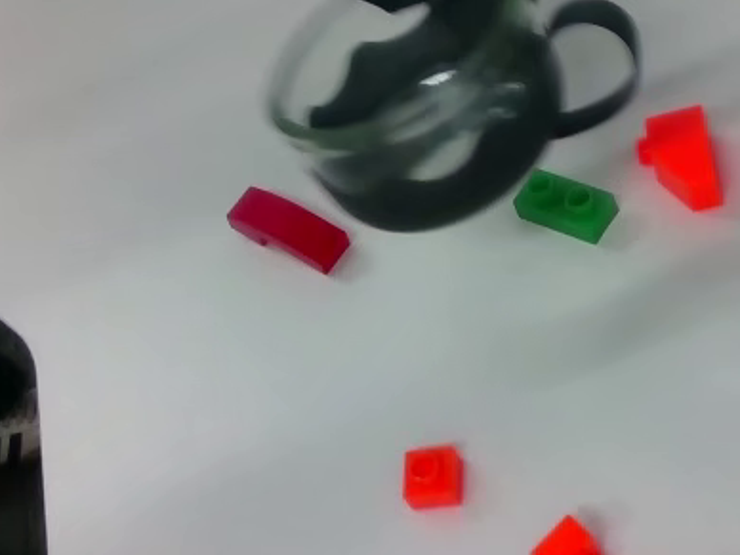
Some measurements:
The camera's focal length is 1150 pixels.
Give me the depth of the spot at [48, 258]. Tell me briefly.
Answer:
The camera is 47.4 cm from the spot at [48, 258].
depth of the spot at [428, 452]
Tell me briefly.
Answer:
Close to 34.5 cm.
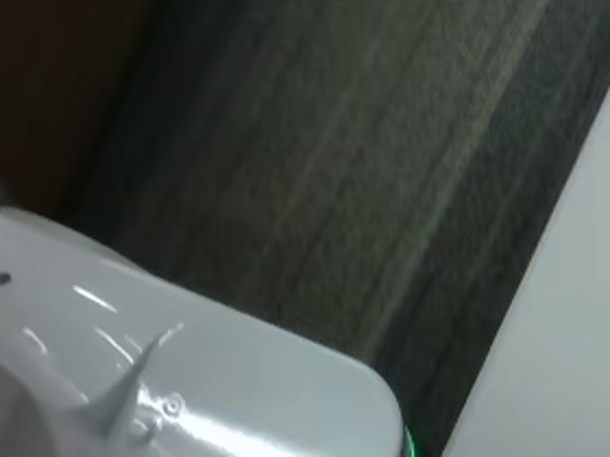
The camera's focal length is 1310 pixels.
Give me the depth of the spot at [521, 214]. Tell me briefly.
Answer:
The camera is 101.9 cm from the spot at [521, 214].
depth of the spot at [284, 421]
Tell me briefly.
Answer:
Close to 70.0 cm.
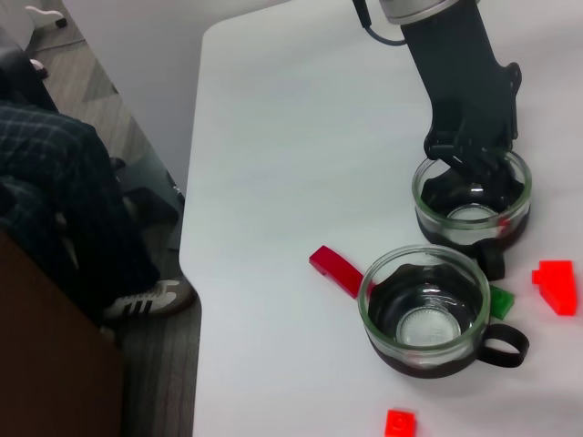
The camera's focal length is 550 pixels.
Give me the depth of the spot at [471, 246]. Tell me briefly.
Answer:
The camera is 36.8 cm from the spot at [471, 246].
depth of the spot at [152, 99]
Tell me briefly.
Answer:
Close to 85.3 cm.
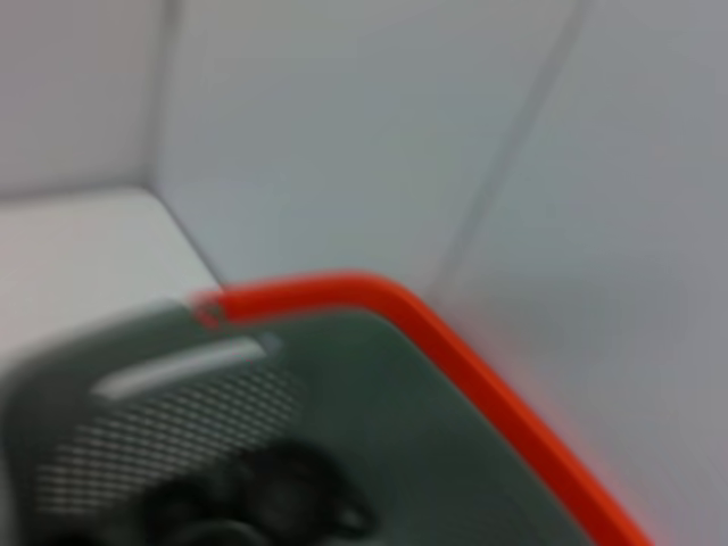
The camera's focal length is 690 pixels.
Give me the depth of the spot at [615, 180]. Tell me briefly.
Answer:
The camera is 32.8 cm from the spot at [615, 180].
depth of the spot at [160, 267]
Tell me briefly.
Answer:
Close to 66.2 cm.
